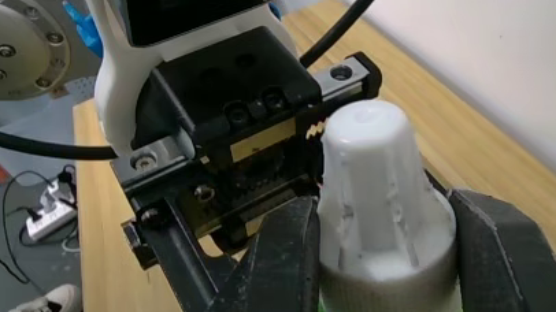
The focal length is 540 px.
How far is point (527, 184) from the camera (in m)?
0.326
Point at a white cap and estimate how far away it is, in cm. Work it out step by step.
Location: (389, 286)
Edge pixels: (321, 229), (454, 221)
Apparent size = sqrt((454 - 321)**2 + (229 - 221)**2) = 133 px
Real size ~ 2.3 cm
Depth = focal length * real size / apparent size = 540 * 2.3 / 133 = 9.3 cm
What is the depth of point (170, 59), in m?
0.137
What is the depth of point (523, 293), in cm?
6.6
